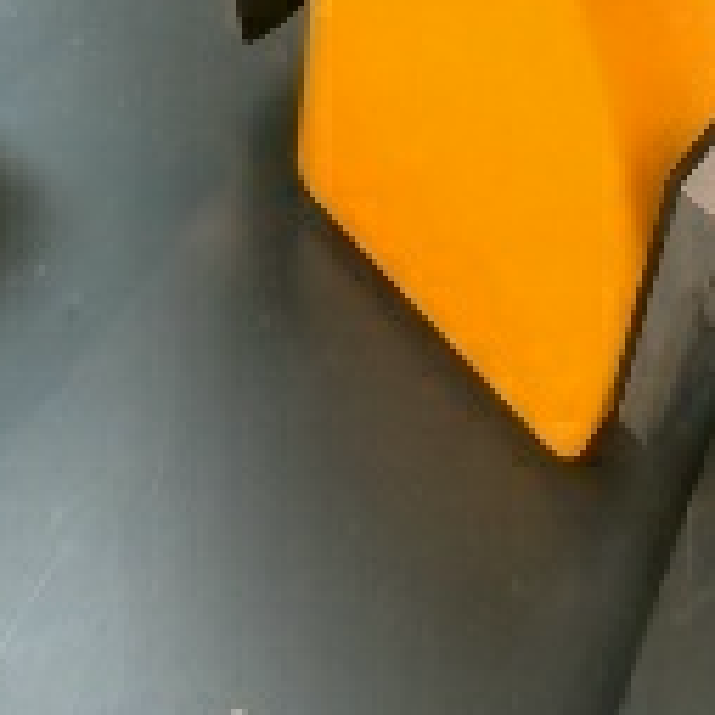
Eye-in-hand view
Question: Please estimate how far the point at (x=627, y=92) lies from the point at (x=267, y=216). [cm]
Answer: 7.4 centimetres

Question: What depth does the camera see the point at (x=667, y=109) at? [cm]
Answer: 11.1 centimetres

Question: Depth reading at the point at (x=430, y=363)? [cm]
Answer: 14.9 centimetres

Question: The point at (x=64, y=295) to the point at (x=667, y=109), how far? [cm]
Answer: 9.9 centimetres

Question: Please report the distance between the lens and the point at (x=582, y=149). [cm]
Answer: 10.9 centimetres

